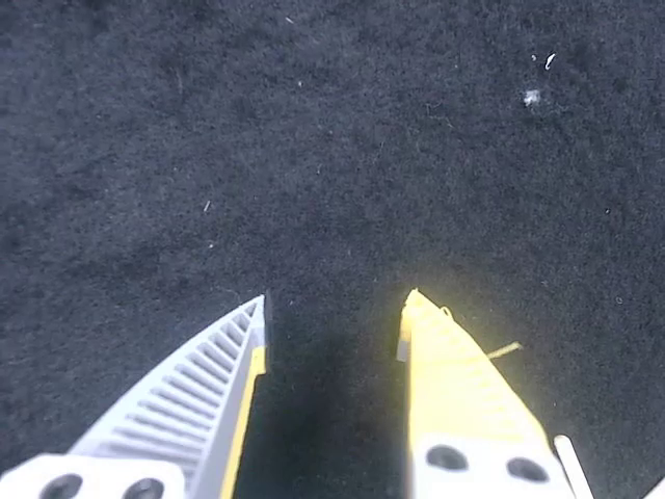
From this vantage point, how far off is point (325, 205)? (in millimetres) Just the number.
149
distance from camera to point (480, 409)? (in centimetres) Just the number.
8.9
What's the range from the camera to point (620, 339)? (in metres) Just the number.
0.184
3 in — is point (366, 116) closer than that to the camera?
no
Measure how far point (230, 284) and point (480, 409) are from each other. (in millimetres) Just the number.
78
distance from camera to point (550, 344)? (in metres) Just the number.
0.175
